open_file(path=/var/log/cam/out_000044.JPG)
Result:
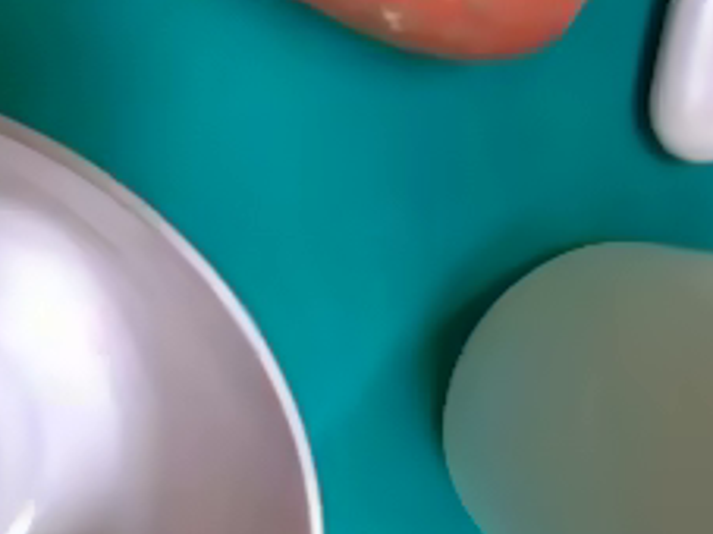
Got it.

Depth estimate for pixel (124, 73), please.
About 5.7 inches.
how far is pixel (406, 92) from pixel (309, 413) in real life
About 2.1 inches.
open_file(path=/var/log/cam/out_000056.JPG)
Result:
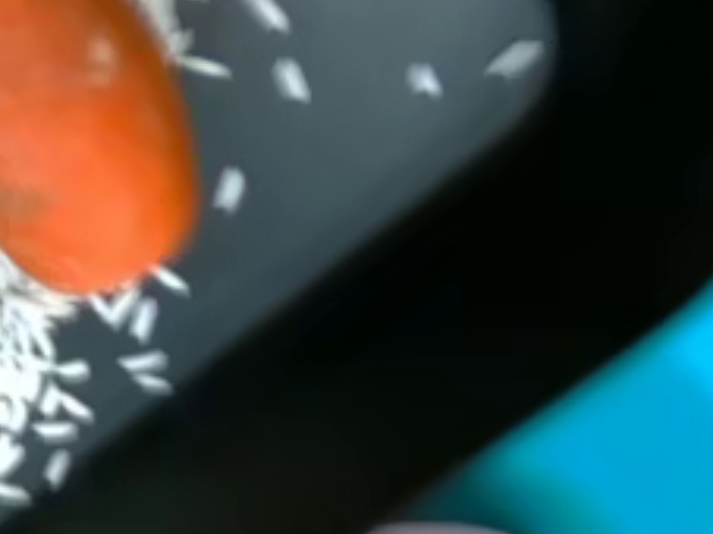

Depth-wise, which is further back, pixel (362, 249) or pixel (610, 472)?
Pixel (610, 472).
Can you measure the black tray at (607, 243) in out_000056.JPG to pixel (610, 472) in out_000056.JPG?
About 3.0 inches.
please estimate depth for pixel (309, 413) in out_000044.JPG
About 6.7 inches.
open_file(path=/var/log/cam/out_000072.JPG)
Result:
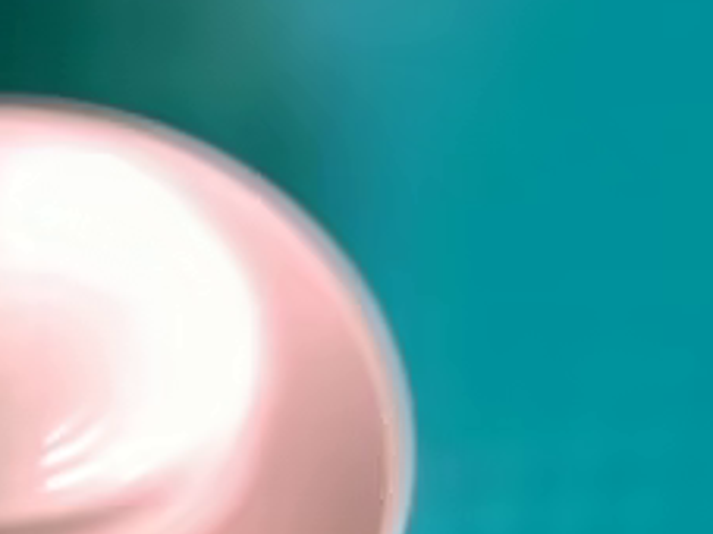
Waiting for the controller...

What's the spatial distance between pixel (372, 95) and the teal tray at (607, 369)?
About 3.1 inches.
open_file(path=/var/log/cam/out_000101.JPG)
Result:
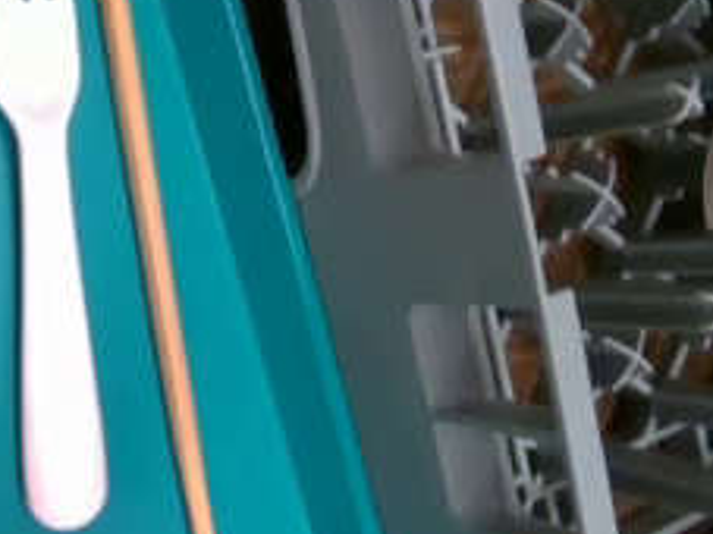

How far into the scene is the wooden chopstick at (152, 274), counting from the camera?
About 10.9 inches.
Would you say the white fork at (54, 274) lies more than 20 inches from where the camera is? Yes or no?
No.
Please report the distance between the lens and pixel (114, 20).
About 10.7 inches.
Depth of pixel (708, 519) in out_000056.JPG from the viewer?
About 8.8 inches.
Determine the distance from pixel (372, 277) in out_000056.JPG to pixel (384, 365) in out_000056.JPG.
About 0.6 inches.
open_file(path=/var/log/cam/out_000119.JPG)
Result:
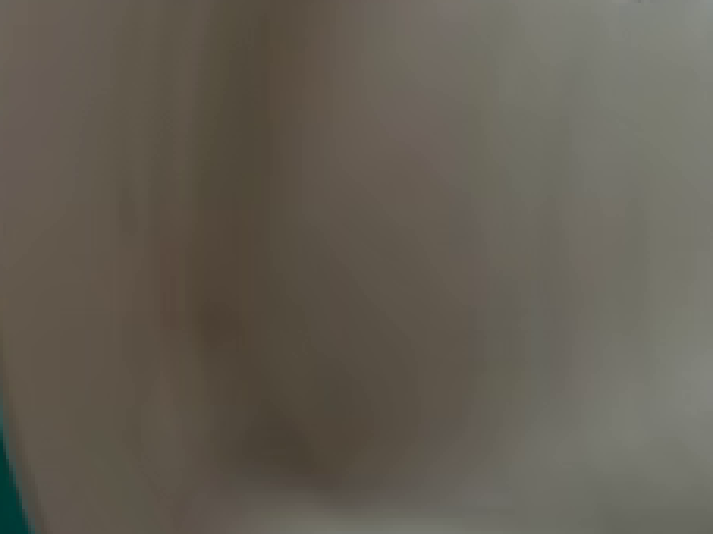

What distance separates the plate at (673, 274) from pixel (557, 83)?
About 0.8 inches.
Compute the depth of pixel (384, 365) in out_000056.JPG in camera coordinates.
About 6.0 inches.
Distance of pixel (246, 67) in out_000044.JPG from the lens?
About 6.0 inches.
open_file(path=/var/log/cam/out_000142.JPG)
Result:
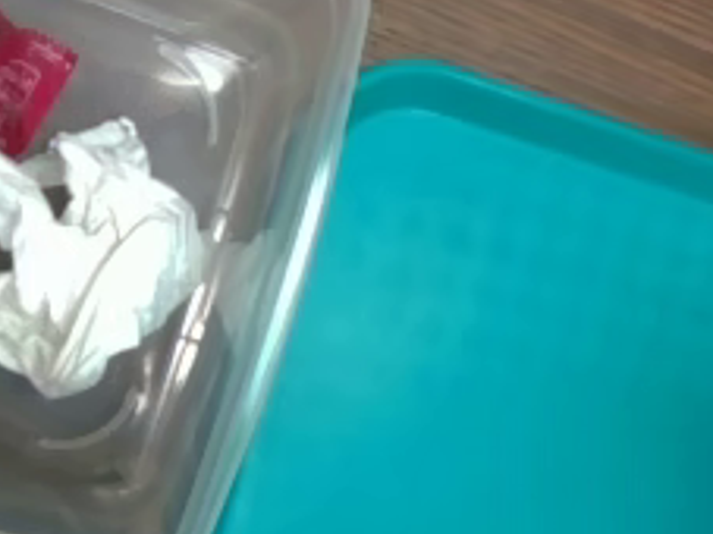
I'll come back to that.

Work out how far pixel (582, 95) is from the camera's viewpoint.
About 16.1 inches.
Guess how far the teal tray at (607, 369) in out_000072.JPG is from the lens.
About 8.6 inches.
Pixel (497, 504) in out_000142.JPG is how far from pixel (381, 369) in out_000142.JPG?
About 2.8 inches.
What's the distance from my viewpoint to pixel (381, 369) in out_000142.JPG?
About 15.1 inches.
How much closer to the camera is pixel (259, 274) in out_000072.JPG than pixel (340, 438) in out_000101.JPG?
5.0 inches.
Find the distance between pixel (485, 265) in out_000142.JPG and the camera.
About 15.6 inches.
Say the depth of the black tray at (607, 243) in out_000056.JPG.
About 5.7 inches.
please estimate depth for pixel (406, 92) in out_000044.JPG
About 6.4 inches.
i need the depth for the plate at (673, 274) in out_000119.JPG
About 3.6 inches.
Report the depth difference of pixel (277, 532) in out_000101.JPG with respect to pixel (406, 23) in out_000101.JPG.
About 2.2 inches.
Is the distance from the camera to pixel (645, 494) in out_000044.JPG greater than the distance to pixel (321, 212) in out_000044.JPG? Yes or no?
No.
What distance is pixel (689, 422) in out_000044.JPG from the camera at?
About 4.7 inches.
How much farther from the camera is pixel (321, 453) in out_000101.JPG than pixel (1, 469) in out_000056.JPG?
5.5 inches.
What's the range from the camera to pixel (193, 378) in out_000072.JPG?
About 7.1 inches.
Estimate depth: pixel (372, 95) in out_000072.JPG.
About 7.3 inches.
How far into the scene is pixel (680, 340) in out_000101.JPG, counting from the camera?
About 14.5 inches.
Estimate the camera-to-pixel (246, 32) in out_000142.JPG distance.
About 14.3 inches.
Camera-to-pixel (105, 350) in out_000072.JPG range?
About 6.9 inches.
